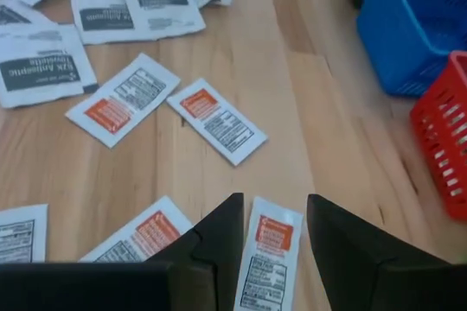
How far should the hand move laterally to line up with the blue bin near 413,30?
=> Right by 4.1 in.
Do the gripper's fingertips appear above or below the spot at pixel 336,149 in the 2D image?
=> Below.
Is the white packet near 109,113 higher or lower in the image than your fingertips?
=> Higher.
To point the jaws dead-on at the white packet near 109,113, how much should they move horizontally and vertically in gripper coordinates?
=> Left by 3.7 in, up by 0.8 in.
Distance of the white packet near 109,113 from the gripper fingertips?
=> 4.6 in.
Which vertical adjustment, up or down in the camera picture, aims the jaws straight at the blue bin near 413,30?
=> Up.
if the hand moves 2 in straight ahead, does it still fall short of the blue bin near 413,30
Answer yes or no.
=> Yes.
